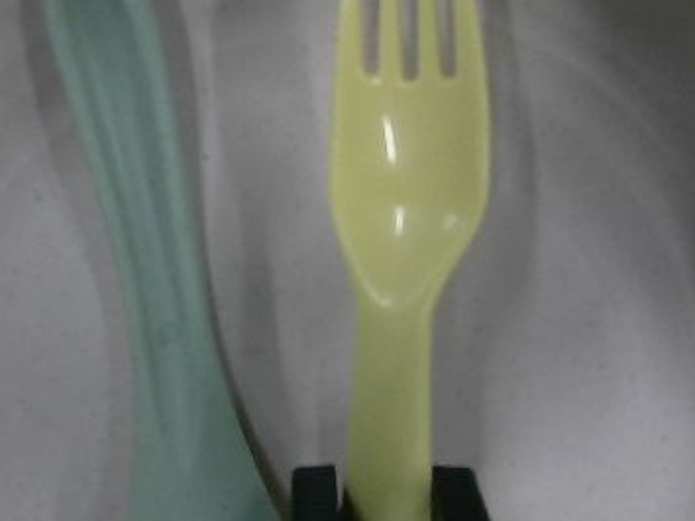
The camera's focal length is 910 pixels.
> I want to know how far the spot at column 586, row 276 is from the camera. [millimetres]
170 mm.
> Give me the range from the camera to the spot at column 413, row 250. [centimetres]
Approximately 15.7 cm.
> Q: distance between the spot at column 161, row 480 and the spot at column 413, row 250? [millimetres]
The distance is about 62 mm.
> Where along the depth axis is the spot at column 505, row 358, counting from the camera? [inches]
Approximately 6.8 in.
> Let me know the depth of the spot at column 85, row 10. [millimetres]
I'd estimate 143 mm.
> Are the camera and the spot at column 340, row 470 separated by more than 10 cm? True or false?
true
